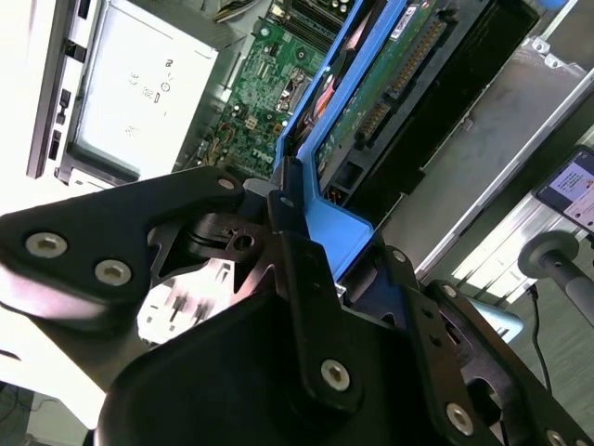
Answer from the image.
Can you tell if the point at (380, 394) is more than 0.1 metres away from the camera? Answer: No
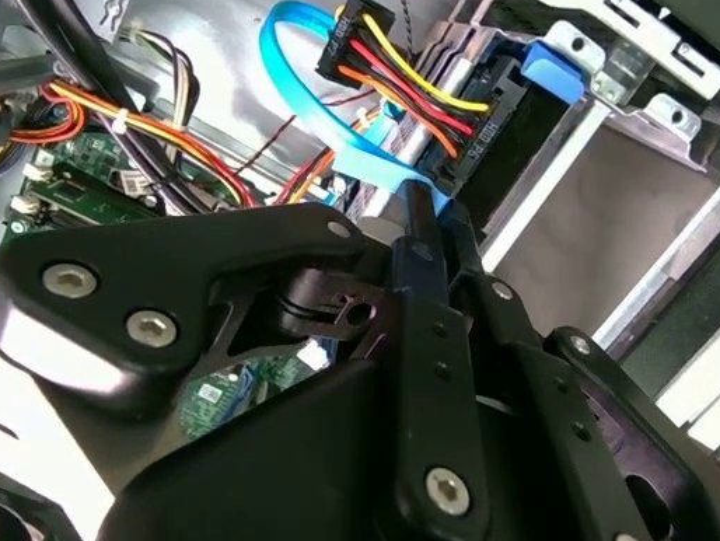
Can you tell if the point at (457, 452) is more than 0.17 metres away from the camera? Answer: No
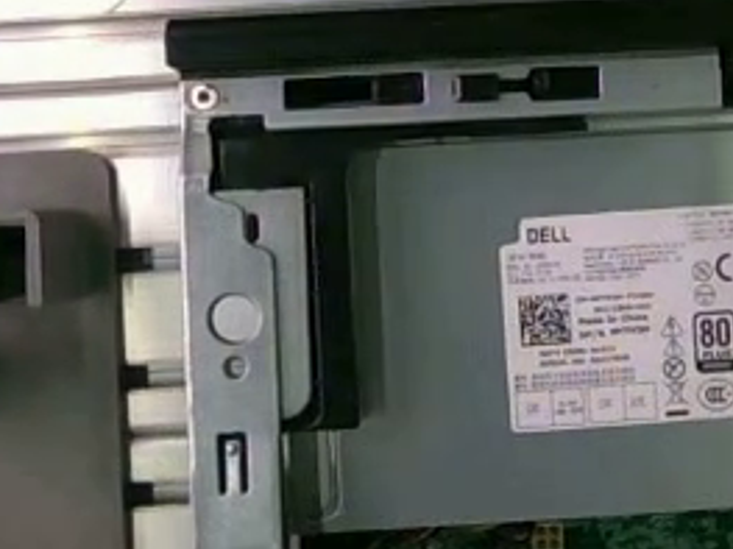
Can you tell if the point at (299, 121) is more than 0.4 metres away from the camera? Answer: No
